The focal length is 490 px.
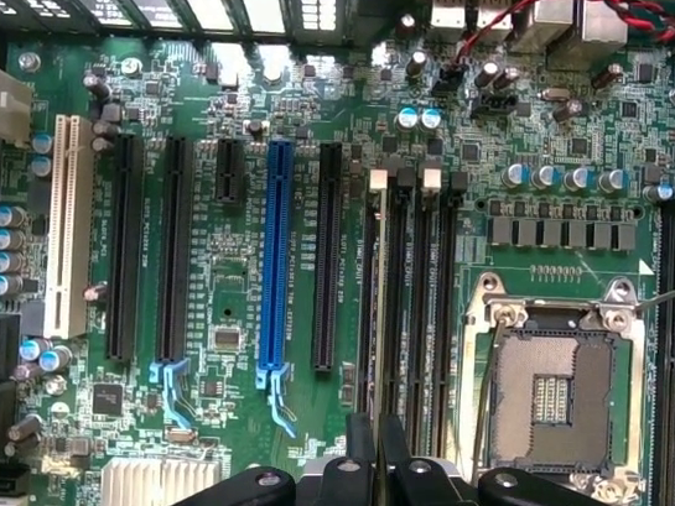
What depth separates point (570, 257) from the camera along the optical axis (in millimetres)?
203

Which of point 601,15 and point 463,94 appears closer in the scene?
point 601,15

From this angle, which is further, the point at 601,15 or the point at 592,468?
the point at 592,468

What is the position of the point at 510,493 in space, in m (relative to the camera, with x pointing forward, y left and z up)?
(0.102, -0.036, -0.050)

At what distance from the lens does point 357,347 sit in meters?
0.20

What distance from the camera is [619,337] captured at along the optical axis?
0.666 ft

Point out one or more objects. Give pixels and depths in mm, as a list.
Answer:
- bare CPU socket (554,379): 202 mm
- ram (377,303): 199 mm

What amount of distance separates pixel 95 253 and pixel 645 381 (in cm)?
23.5

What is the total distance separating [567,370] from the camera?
0.20 m

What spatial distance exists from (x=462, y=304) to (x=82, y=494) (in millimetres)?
175

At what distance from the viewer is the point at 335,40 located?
0.20 m

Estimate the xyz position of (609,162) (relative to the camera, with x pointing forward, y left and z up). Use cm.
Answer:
(20.4, -11.5, 3.8)

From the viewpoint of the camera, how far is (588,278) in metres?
0.20

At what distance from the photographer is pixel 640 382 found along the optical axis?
0.669 feet

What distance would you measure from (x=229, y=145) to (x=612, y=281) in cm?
16.8

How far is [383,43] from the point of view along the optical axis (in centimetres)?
20.3

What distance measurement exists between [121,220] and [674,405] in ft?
0.78
